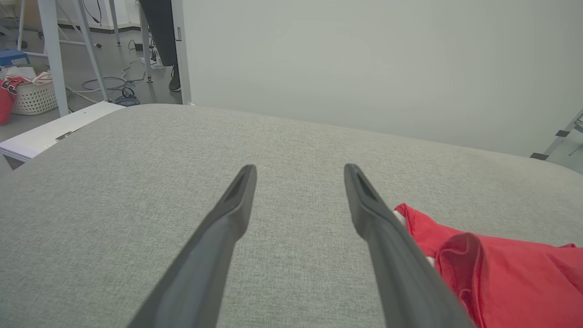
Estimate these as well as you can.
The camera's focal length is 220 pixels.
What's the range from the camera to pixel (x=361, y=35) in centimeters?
55.1 cm

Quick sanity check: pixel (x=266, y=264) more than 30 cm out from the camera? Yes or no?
no

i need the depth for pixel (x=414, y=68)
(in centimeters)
58.3 cm

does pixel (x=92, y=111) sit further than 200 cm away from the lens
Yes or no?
no

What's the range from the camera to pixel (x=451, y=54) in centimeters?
55.6 cm

